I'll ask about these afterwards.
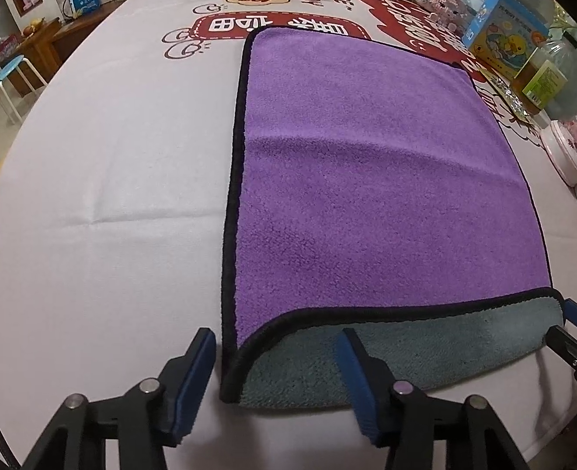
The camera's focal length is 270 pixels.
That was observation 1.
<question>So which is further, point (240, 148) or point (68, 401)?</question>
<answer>Point (240, 148) is deeper.</answer>
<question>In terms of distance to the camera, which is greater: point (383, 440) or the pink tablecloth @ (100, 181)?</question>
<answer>That would be the pink tablecloth @ (100, 181).</answer>
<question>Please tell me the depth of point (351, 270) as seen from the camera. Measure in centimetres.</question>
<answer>Approximately 14.3cm.</answer>
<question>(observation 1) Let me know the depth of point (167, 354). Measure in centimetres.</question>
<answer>Around 12.0cm.</answer>
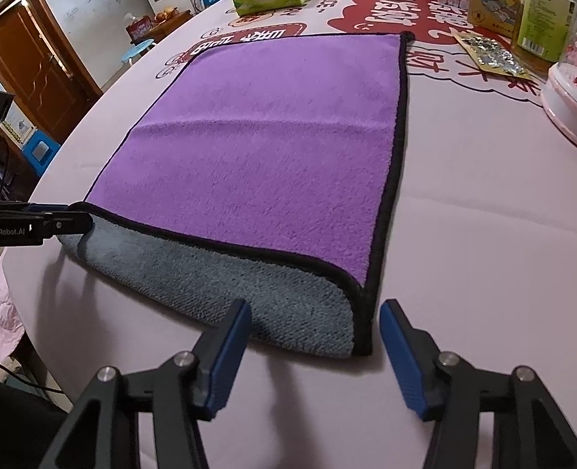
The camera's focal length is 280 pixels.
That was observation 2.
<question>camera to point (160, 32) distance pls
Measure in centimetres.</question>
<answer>Depth: 173.8cm.</answer>
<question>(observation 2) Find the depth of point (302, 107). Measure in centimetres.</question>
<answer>21.5cm, roughly.</answer>
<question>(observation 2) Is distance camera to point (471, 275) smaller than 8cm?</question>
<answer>no</answer>
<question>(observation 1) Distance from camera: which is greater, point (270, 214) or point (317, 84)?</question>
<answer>It would be point (317, 84).</answer>
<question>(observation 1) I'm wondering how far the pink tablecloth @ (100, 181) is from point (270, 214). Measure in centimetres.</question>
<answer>Just about 12.4cm.</answer>
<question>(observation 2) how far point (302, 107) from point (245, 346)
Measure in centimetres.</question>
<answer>Estimated: 18.9cm.</answer>
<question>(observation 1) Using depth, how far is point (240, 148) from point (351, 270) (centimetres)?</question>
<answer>Estimated: 10.1cm.</answer>
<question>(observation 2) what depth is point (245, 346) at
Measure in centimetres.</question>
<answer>10.8cm or so.</answer>
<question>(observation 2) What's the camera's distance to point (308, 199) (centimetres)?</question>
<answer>Point (308, 199) sits about 17.0cm away.</answer>
